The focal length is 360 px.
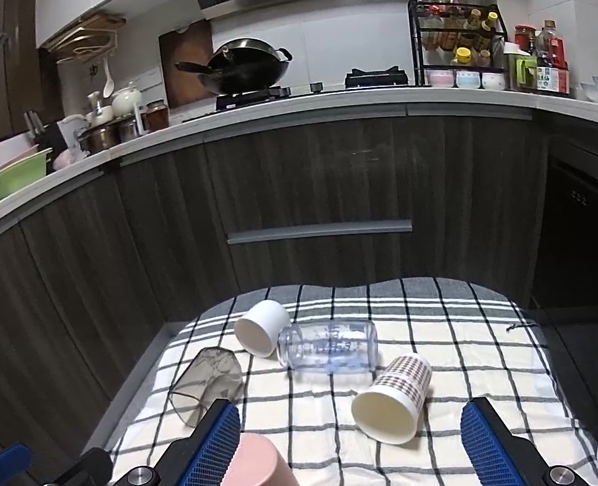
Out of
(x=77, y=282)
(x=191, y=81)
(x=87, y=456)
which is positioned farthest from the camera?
(x=191, y=81)

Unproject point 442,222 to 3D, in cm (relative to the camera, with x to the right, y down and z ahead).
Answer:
(41.9, -7.1, 99.3)

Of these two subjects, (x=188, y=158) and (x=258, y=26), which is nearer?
(x=188, y=158)

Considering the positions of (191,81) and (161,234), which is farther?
(191,81)

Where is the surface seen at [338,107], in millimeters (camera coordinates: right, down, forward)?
(95, -373, 926)

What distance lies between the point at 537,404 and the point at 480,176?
74.6 centimetres

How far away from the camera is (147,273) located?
1.296 meters

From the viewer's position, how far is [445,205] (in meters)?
0.972

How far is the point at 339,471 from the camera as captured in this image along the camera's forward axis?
0.300 m

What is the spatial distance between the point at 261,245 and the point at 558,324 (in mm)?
929

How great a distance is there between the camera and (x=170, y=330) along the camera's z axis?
1.400 meters

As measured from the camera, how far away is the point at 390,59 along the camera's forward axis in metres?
1.327

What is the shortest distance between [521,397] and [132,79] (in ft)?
6.359

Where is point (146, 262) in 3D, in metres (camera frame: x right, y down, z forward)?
(-0.582, 0.053, 1.272)

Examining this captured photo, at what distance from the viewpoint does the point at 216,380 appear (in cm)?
38.5

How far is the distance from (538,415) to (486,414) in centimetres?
33.2

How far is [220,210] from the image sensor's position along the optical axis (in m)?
1.126

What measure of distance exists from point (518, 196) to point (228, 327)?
870mm

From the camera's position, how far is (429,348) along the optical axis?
17.67 inches

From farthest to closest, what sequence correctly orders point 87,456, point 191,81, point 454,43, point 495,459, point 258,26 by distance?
point 191,81 > point 258,26 > point 454,43 > point 87,456 > point 495,459

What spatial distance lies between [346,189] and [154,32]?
1306 millimetres

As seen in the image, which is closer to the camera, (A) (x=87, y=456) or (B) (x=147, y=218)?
(A) (x=87, y=456)

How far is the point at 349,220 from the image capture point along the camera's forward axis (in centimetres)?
105.6
